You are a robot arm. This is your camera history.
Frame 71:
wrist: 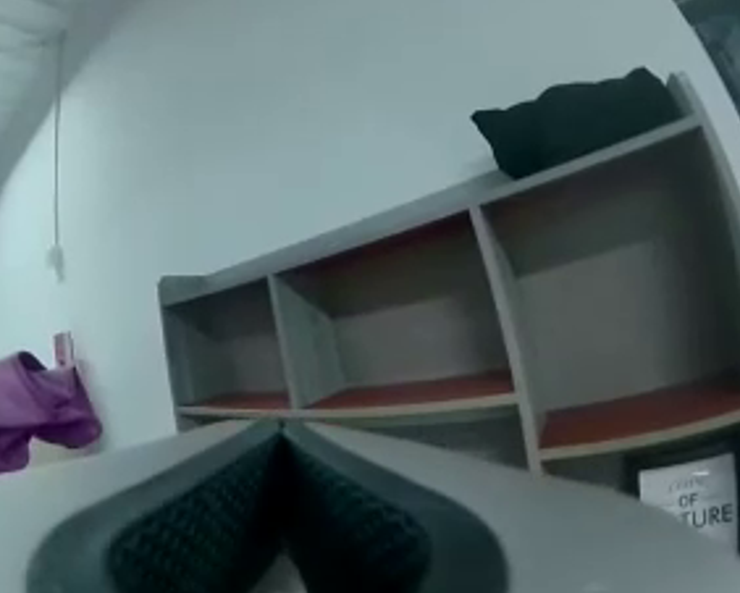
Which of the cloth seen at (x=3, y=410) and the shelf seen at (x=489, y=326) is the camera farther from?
That's the shelf.

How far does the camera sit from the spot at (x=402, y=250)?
Maybe 62.9 centimetres.

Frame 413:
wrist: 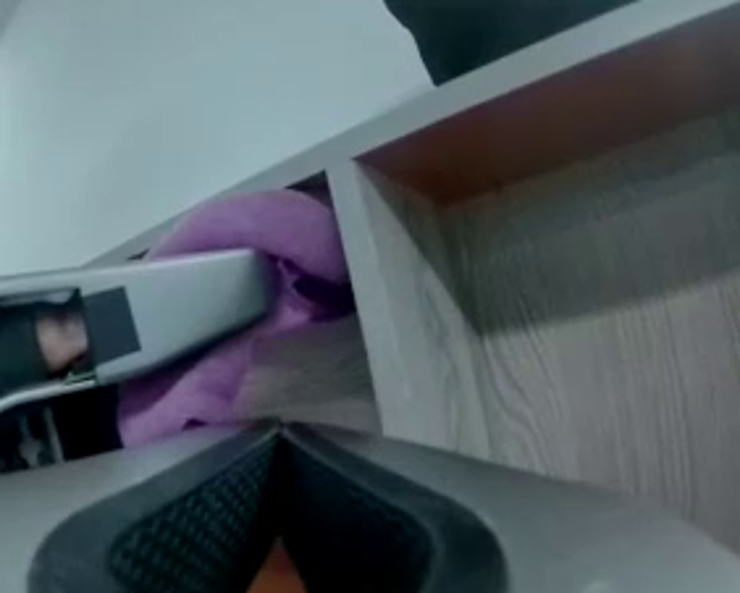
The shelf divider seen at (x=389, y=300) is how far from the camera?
13.9 centimetres, roughly.

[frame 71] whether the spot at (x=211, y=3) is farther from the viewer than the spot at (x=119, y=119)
No

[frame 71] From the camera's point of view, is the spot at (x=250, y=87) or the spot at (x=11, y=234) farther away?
I'd go with the spot at (x=11, y=234).

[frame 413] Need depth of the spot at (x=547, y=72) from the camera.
10.9 centimetres or so.

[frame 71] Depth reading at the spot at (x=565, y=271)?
About 52.3 centimetres.

